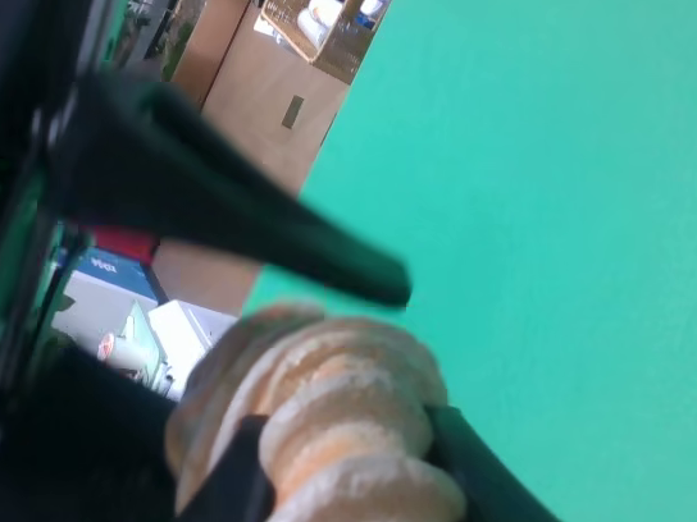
Relative to the spot at column 534, row 124, the spot at column 212, row 320 is further back by one thousand three hundred fifty-three millimetres.
The estimated depth of the spot at column 692, row 452 from the camera is one hundred millimetres.
distance from the spot at column 12, row 160 to the spot at column 212, row 320 is roughly one thousand seven hundred sixty millimetres
The spot at column 641, row 42 sits four hundred seventy-eight millimetres from the camera.
The distance from the camera to the spot at column 241, row 0 comes out to three thousand eight hundred twenty-seven millimetres.
Looking through the camera, the spot at column 12, row 160 is about one hundred forty-seven millimetres away.
The camera is separated from the spot at column 182, row 227 by one hundred sixty-three millimetres.
